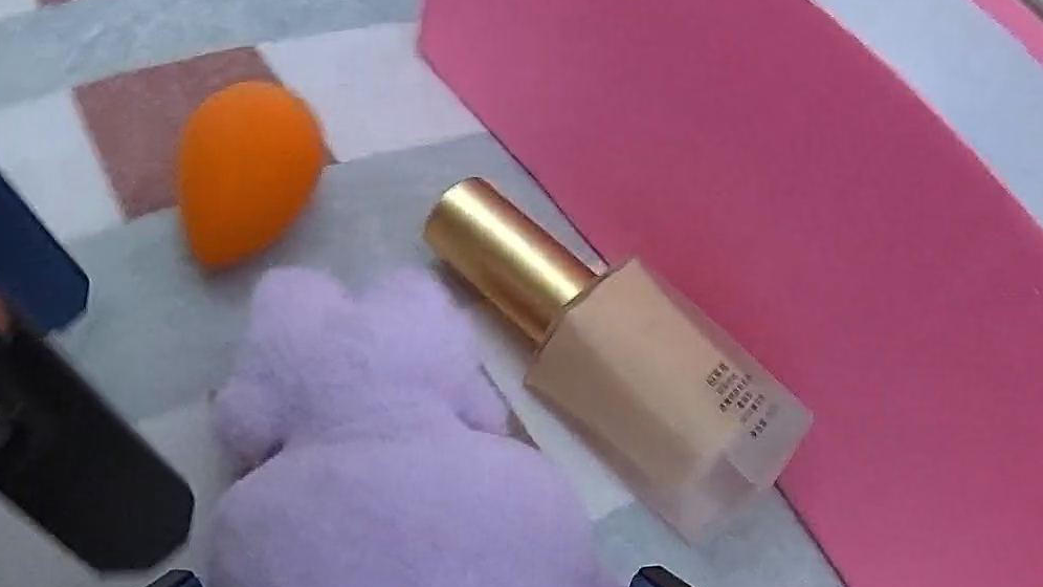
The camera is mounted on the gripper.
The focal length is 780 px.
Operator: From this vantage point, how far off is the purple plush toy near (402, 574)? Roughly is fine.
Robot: 13 cm.
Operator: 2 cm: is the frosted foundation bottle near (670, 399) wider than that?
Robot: Yep.
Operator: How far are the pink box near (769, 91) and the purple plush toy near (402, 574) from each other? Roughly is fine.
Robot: 13 cm.
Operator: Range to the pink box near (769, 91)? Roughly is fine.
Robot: 16 cm.
